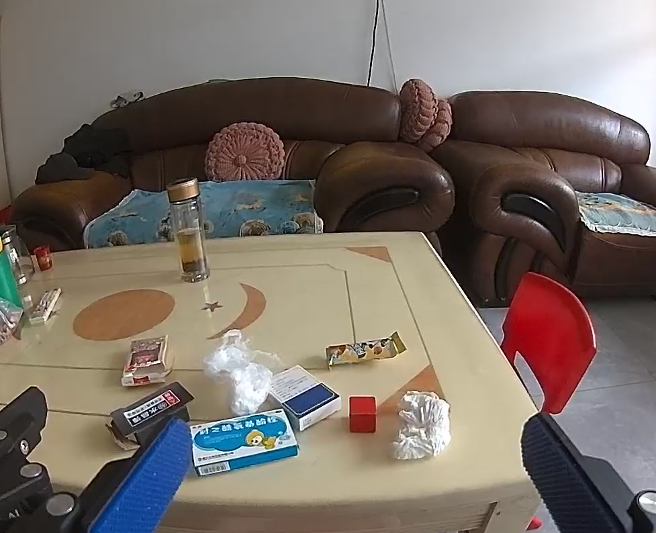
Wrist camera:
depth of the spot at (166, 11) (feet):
6
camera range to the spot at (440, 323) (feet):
2
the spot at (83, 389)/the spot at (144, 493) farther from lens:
spot at (83, 389)
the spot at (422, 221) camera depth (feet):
5
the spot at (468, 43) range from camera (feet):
6
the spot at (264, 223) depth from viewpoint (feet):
5
